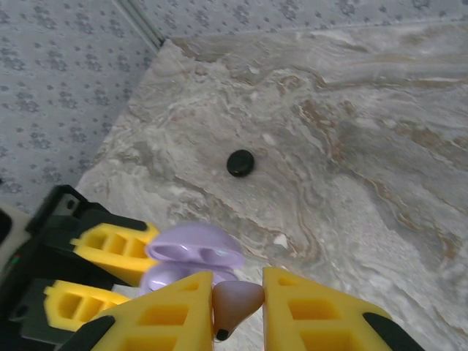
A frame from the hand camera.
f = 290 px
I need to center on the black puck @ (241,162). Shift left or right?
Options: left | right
right
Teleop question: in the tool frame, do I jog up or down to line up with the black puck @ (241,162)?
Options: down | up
down
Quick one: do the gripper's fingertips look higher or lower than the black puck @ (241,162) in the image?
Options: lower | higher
lower
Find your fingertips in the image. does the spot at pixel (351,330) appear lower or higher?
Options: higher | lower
lower
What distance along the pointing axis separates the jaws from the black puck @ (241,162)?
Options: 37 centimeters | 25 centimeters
37 centimeters
